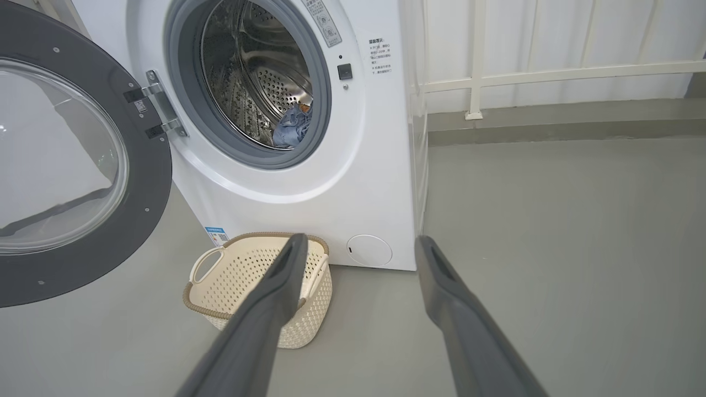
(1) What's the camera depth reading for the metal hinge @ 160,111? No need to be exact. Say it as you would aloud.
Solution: fifty-two centimetres
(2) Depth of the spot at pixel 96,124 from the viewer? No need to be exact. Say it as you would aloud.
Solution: forty-three centimetres
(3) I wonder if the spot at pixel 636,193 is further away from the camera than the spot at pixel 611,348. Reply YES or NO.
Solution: YES
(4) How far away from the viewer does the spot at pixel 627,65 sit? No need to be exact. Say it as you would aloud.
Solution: ninety-two centimetres
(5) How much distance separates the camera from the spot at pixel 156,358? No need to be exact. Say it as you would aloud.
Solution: fifty-six centimetres
